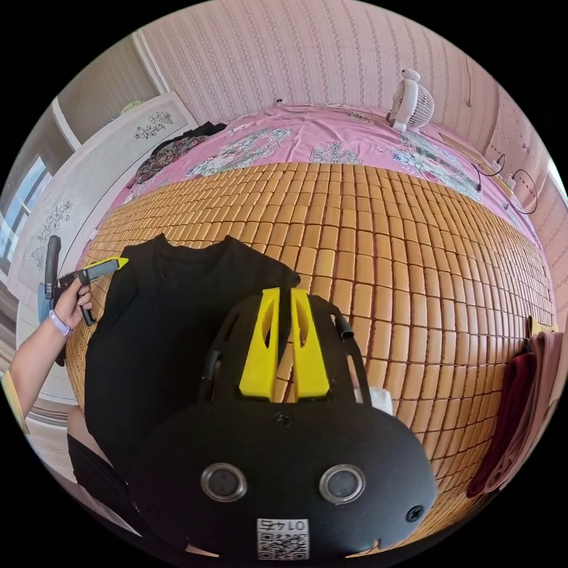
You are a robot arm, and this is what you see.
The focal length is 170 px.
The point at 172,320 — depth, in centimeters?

18.5 cm

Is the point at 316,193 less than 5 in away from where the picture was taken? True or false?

false

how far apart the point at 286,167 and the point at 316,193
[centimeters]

10.9 cm

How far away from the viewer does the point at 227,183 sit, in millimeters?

287 mm

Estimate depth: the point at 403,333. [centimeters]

13.0 cm

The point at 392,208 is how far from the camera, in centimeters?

18.8 cm

